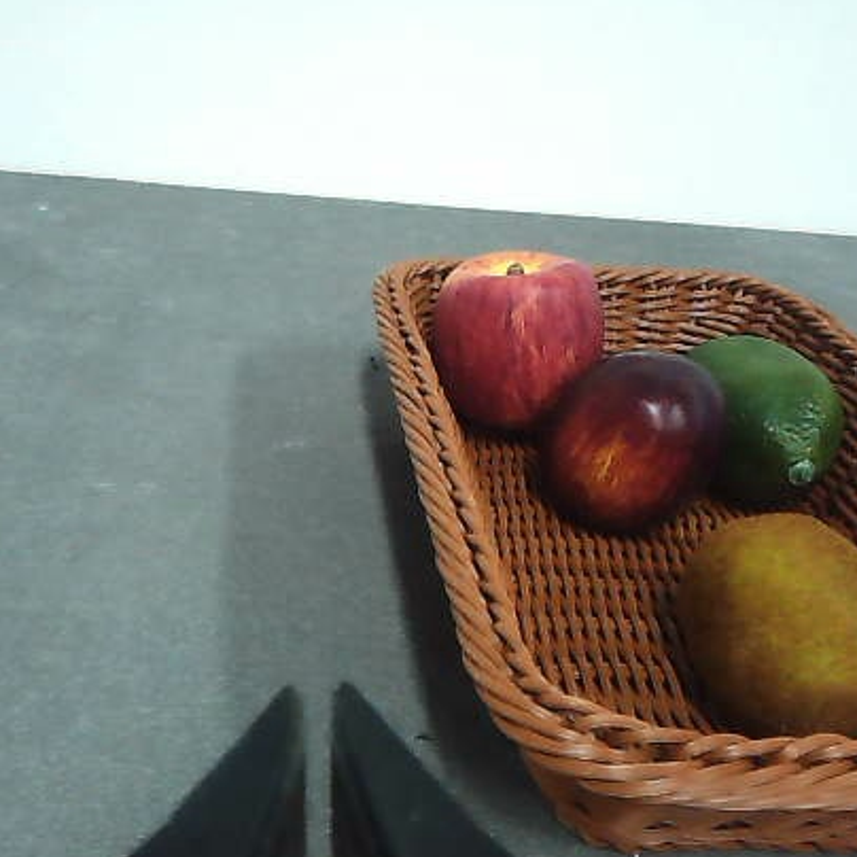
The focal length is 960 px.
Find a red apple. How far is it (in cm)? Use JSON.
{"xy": [518, 327], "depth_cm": 36.7}
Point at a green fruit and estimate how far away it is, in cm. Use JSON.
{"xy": [785, 416], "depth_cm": 34.5}
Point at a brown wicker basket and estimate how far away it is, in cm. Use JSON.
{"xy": [569, 641], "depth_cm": 30.0}
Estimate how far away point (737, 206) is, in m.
0.729
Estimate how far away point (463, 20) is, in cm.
64.7
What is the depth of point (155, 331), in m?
0.490
